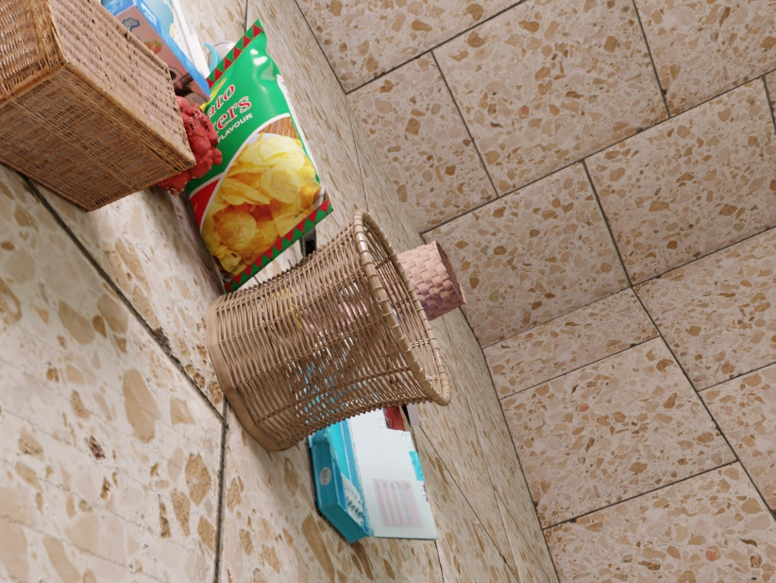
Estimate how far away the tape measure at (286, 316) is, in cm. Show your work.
Opposite edges: (281, 291), (290, 336)
True size ~ 6.2 cm
Size in pixels = sqrt((290 - 281)**2 + (336 - 291)**2) = 46 px
Focal length ~ 870 px
Depth = focal length * true size / size in pixels = 870 * 6.2 / 46 = 117.3 cm
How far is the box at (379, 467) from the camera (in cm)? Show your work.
Opposite edges: (365, 412), (394, 538)
True size ~ 16.6 cm
Size in pixels = sqrt((394 - 365)**2 + (538 - 412)**2) = 129 px
Depth = focal length * true size / size in pixels = 870 * 16.6 / 129 = 112.0 cm
